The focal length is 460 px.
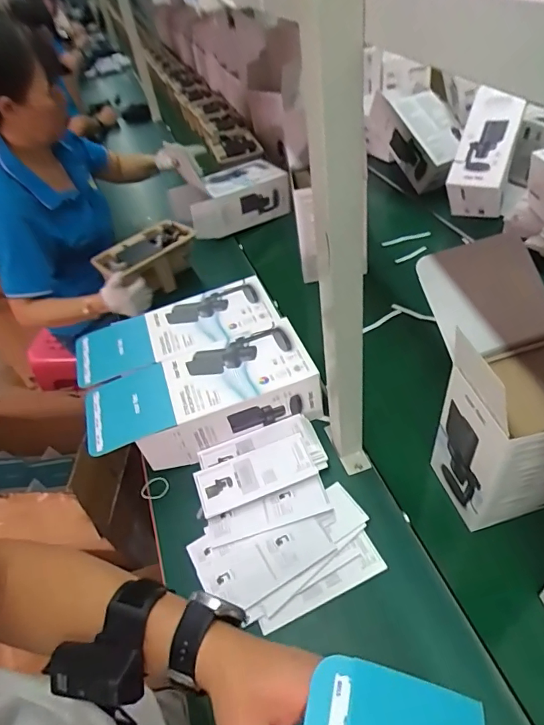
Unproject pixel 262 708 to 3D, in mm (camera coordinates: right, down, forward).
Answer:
(-6, 213, 282)

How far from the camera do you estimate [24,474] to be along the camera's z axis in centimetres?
137.2

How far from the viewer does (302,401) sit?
761 mm

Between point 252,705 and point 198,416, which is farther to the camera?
point 198,416

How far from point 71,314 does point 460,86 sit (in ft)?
3.676

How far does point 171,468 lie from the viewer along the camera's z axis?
76.3cm

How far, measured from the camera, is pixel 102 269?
3.497 feet

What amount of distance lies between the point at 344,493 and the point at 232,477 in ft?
0.568

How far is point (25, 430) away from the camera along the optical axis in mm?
1357

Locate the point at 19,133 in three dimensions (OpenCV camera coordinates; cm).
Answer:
(-55.9, -50.6, 101.4)

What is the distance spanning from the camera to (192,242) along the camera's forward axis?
1.114 meters

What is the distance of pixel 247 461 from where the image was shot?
0.729 metres

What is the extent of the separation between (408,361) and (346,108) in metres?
0.674

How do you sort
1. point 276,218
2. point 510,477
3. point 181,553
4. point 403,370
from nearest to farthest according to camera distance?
point 510,477 < point 181,553 < point 403,370 < point 276,218

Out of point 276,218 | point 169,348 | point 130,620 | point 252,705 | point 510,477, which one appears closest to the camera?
point 252,705

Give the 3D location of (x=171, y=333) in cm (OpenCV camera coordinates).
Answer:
(-18.7, -5.4, 85.0)

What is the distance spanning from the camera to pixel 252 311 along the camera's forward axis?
86.2cm

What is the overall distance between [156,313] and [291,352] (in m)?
0.301

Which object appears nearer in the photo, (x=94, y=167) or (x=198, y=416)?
(x=198, y=416)

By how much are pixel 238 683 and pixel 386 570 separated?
0.368 metres

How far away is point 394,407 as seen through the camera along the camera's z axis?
102.6 cm

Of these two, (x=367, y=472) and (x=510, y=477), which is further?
(x=367, y=472)

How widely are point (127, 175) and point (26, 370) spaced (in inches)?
46.66
